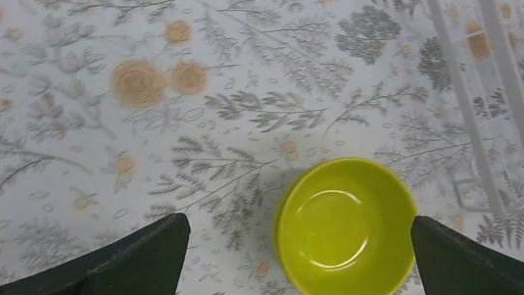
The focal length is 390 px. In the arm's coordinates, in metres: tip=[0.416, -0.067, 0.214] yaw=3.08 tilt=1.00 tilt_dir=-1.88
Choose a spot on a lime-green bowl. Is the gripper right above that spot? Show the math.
Lime-green bowl: pixel (344, 233)
Where the gripper would land: (220, 213)
Error right in the image: about 0.099 m
Error up in the image: about -0.016 m
Image right, in the arm's axes = (cos(yaw), sin(yaw)) = (cos(3.08), sin(3.08)) = (-0.998, 0.062)
Image up, in the arm's axes = (-sin(yaw), cos(yaw)) = (-0.062, -0.998)
Move = error right * image right + error up * image up = 0.099 * (-0.998, 0.062) + (-0.016) * (-0.062, -0.998) = (-0.098, 0.022) m
Target = tip + move = (0.416, -0.067) + (-0.098, 0.022) = (0.318, -0.045) m
Length of the move = sqrt((-0.098)^2 + 0.022^2) = 0.100 m
Lined up (within 0.02 m)? 0.100 >= 0.02, so no
